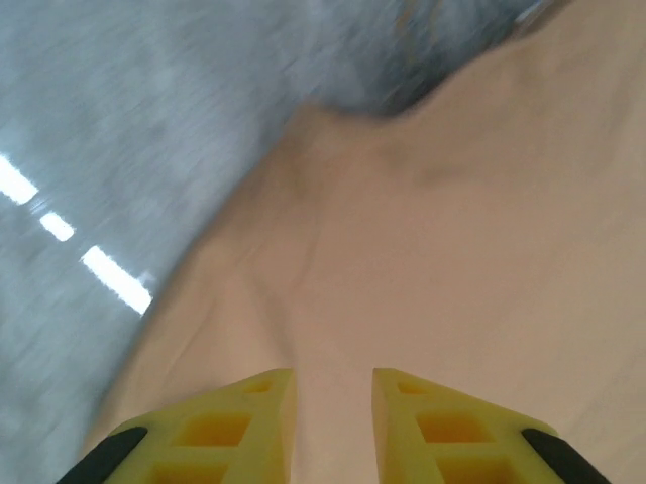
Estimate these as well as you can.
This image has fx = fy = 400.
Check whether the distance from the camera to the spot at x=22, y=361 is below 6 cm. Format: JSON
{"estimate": false}

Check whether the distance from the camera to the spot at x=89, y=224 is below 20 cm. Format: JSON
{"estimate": true}

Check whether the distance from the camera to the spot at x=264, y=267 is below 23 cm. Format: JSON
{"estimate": true}

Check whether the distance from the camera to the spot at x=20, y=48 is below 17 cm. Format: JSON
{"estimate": true}

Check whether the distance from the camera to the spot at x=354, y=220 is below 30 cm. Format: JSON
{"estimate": true}

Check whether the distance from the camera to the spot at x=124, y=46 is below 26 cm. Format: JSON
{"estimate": true}

